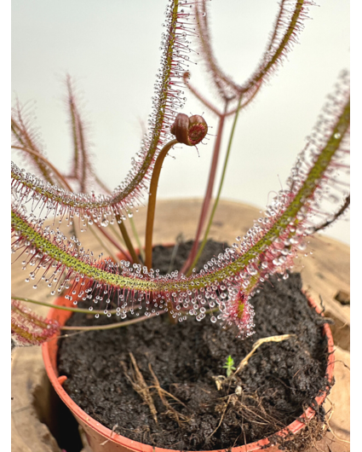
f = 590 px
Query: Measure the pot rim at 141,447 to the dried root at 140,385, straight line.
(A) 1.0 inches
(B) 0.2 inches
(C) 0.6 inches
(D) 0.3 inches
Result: A
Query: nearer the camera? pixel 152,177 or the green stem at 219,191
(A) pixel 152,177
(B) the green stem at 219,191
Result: A
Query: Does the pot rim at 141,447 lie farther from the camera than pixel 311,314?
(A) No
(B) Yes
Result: A
